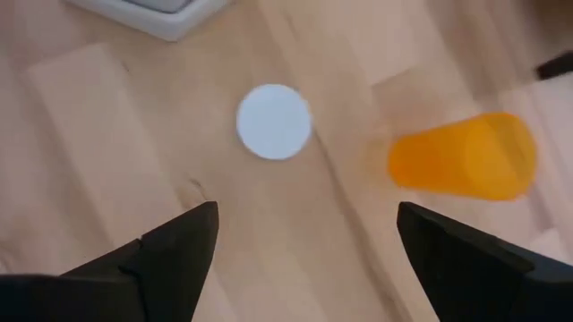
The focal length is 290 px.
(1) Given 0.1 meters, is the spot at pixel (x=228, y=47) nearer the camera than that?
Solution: No.
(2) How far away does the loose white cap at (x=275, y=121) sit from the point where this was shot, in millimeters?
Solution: 177 millimeters.
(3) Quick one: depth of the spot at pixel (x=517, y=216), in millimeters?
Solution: 216 millimeters.
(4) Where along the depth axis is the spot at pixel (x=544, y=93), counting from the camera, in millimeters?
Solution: 224 millimeters.
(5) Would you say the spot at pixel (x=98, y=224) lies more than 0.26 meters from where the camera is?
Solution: No.
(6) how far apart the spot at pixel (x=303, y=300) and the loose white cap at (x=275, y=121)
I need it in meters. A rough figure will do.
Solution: 0.11 meters.
